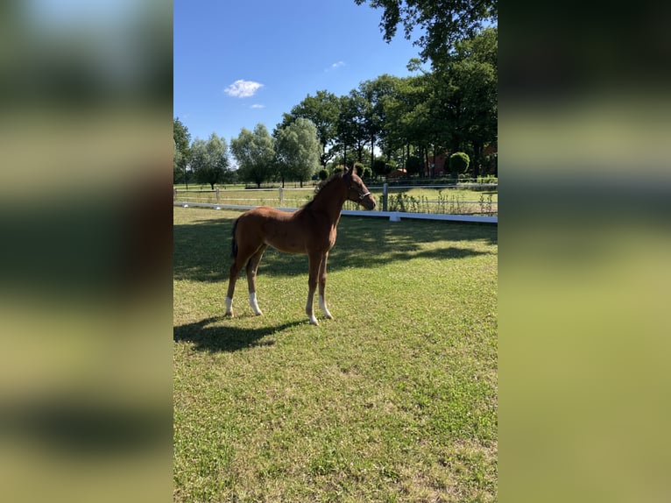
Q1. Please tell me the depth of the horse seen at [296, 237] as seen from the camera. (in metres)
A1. 3.73 metres

